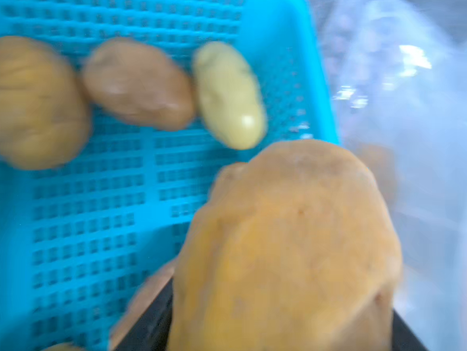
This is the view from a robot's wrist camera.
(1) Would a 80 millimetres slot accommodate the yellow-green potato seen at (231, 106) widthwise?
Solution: yes
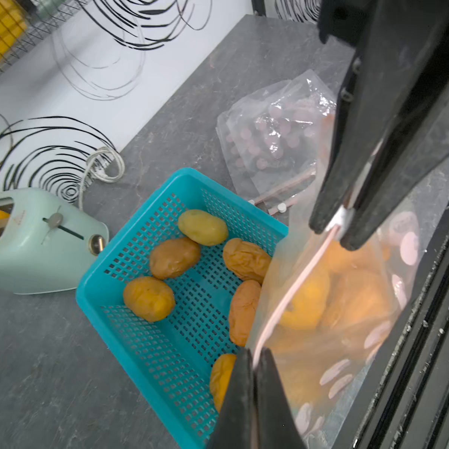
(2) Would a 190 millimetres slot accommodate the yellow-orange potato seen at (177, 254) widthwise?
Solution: yes
